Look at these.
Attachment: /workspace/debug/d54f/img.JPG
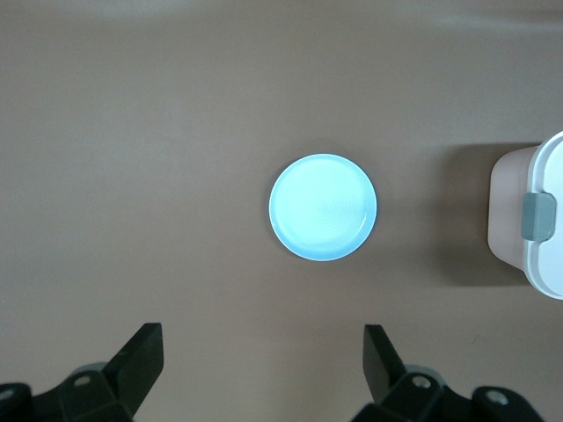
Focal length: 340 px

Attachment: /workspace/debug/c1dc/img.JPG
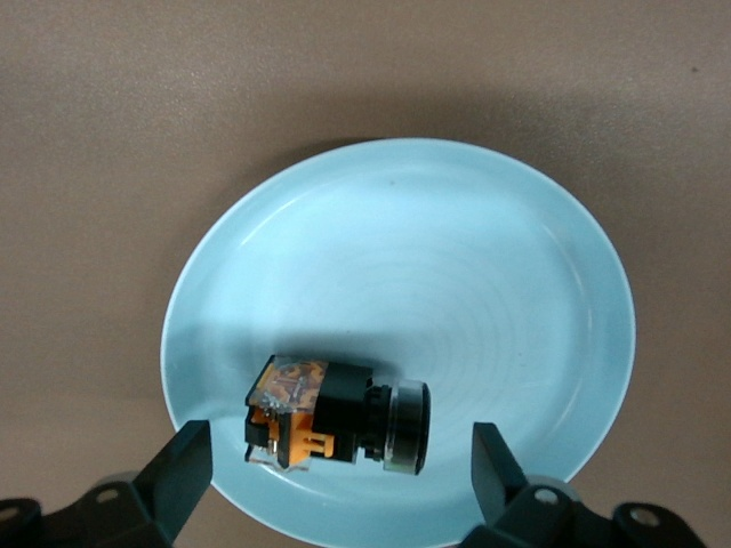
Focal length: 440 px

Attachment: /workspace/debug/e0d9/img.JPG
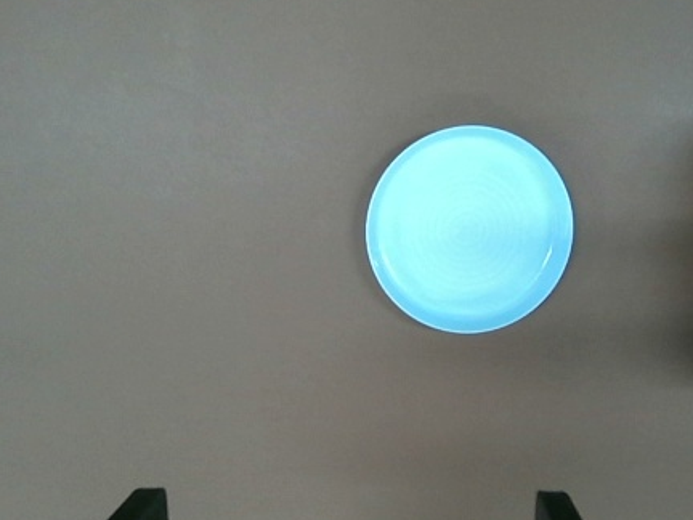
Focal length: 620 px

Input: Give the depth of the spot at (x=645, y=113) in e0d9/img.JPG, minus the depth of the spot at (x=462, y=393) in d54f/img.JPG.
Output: -100mm
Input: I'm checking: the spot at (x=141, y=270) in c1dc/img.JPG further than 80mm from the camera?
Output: yes
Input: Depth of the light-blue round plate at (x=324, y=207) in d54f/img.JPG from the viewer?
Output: 606mm
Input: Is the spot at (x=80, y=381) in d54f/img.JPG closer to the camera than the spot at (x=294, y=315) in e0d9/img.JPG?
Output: yes
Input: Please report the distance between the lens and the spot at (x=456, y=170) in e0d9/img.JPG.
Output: 562mm
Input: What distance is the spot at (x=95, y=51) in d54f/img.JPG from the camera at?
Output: 577mm
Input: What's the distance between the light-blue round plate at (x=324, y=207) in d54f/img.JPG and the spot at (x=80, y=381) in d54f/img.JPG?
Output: 524mm
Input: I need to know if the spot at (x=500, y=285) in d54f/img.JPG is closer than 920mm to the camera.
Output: yes
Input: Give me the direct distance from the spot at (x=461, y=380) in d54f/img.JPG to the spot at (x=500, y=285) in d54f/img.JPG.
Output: 198mm
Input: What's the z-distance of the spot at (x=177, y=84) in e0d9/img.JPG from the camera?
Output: 569mm
